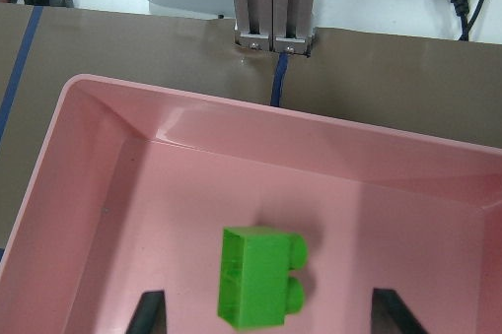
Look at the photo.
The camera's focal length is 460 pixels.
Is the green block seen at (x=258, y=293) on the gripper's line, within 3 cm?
no
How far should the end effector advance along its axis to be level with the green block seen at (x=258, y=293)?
roughly 139 mm
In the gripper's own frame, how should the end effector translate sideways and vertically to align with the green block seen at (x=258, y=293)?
right 4 mm; down 53 mm
